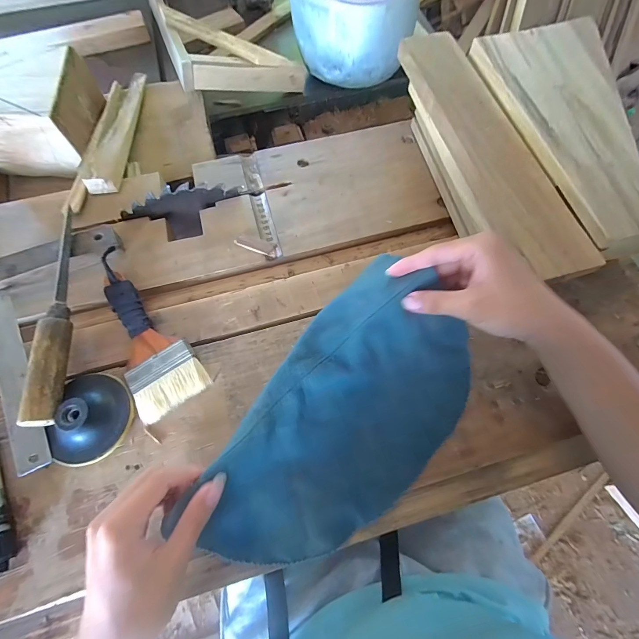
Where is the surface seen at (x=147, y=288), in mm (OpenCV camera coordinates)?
(-211, -39, 403)

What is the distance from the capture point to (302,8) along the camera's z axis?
541 millimetres

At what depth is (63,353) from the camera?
1.110ft

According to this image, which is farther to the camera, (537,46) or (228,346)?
(537,46)

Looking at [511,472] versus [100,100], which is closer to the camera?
[511,472]

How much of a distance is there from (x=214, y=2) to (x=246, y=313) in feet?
2.801

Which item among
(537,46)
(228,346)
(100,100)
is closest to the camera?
(228,346)

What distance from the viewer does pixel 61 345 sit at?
1.110 feet

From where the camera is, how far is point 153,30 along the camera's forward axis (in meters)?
0.730

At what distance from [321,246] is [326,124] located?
40.1cm

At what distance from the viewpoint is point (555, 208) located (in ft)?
1.087

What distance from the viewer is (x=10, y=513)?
1.017 feet

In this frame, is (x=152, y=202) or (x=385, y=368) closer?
(x=385, y=368)

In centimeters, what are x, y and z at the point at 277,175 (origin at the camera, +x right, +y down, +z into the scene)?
(-6.2, -20.9, 47.8)

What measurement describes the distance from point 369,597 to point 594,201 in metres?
0.489

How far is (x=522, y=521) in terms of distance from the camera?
109.3 cm

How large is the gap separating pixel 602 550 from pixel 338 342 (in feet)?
4.503

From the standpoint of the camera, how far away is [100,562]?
0.729ft

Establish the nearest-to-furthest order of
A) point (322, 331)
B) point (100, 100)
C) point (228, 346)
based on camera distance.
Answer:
1. point (322, 331)
2. point (228, 346)
3. point (100, 100)

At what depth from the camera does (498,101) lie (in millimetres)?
392

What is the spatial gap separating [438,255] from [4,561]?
472 mm

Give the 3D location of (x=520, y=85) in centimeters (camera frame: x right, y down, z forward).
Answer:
(23.7, -27.7, 38.9)

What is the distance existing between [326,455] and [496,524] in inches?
12.22
